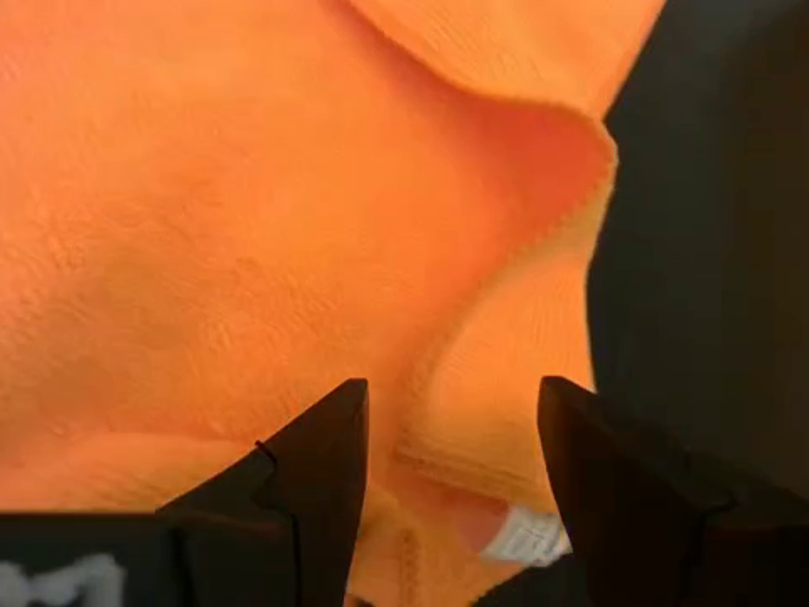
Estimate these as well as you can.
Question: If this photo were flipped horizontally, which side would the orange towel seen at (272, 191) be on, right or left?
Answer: right

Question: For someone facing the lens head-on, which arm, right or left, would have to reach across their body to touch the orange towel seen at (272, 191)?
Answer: left

